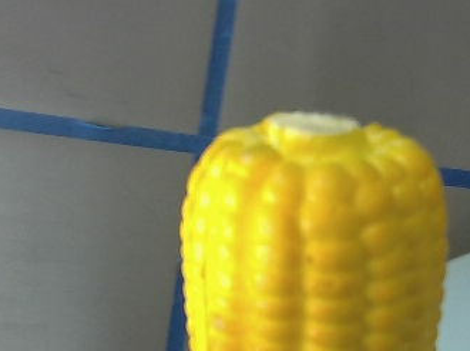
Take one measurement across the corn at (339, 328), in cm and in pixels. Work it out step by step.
Actual size ≈ 4.5 cm
Edge pixels: (188, 328), (436, 328)
Apparent size = 436 - 188 = 248 px
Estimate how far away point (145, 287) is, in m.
0.345
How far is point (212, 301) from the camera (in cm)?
11.4
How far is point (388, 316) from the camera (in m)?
0.110
